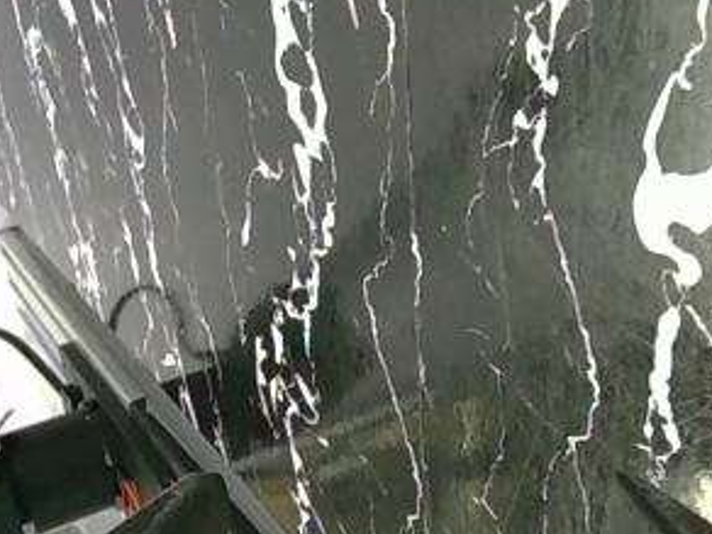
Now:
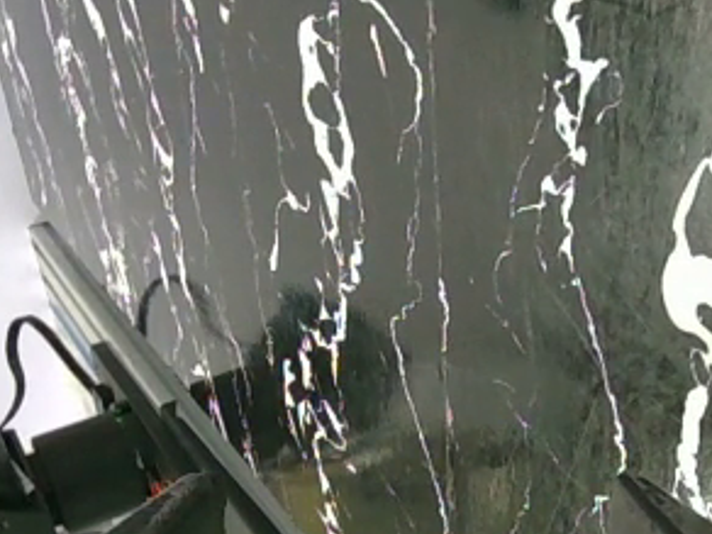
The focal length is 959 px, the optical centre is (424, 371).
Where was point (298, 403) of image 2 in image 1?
[270, 380]
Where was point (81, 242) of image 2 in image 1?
[50, 240]
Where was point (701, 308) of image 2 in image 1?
[671, 227]
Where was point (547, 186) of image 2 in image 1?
[519, 121]
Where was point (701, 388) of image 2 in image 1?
[672, 310]
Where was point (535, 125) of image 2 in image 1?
[506, 60]
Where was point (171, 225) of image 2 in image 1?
[142, 210]
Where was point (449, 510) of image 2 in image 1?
[423, 473]
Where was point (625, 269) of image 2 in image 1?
[596, 197]
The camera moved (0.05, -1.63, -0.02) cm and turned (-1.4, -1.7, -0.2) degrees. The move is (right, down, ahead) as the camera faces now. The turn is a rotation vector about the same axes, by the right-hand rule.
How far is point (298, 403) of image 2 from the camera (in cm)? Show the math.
In image 1: (270, 380)
Lens distortion: small
Without the rotation = (270, 380) rotated by (1.4, 1.7, 0.2) degrees = (299, 356)
Disparity in y = 356 - 403 = -47 px
Pixels from centre = 356 - 371 = -15 px
Depth = (focal length * move down - pixels from centre * move ahead) / disparity = (959 * (-1.63) - (-15) * (-0.02)) / (-47) = (-1563.17 - 0.3) / (-47) = -1563.47 / (-47) = 33.3 cm
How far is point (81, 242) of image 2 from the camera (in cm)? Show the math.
In image 1: (50, 240)
Lens distortion: small
Without the rotation = (50, 240) rotated by (1.4, 1.7, 0.2) degrees = (82, 216)
Disparity in y = 216 - 242 = -26 px
Pixels from centre = 216 - 371 = -155 px
Depth = (focal length * move down - pixels from centre * move ahead) / disparity = (959 * (-1.63) - (-155) * (-0.02)) / (-26) = (-1563.17 - 3.1) / (-26) = -1566.27 / (-26) = 60.2 cm
